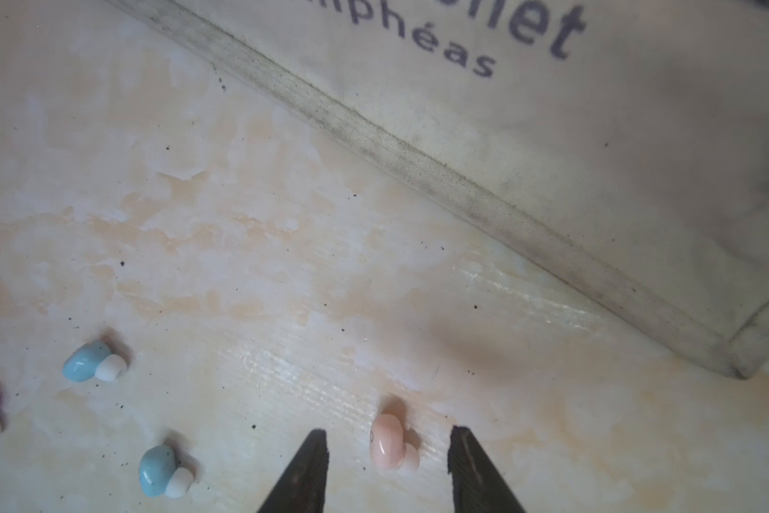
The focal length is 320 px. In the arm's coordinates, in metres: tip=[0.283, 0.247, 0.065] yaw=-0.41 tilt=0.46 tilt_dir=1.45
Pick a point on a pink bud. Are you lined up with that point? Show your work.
Pink bud: pixel (389, 443)
Where the gripper would land: (403, 380)
Offset right in the picture ≈ -0.006 m
Offset up in the picture ≈ -0.024 m
Picture right, in the arm's axes = (cos(yaw), sin(yaw)) = (cos(-0.41), sin(-0.41)) = (0.917, -0.399)
Picture up, in the arm's axes = (-sin(yaw), cos(yaw)) = (0.399, 0.917)
Move = offset right × picture right + offset up × picture up = -0.006 × (0.917, -0.399) + (-0.024) × (0.399, 0.917) = (-0.015, -0.020) m
New position = tip + move = (0.283, 0.247) + (-0.015, -0.020) = (0.268, 0.227) m
Length of the move = √((-0.015)² + (-0.020)²) = 0.025 m
Lined up (within 0.02 m)? 0.025 ≥ 0.02, so no
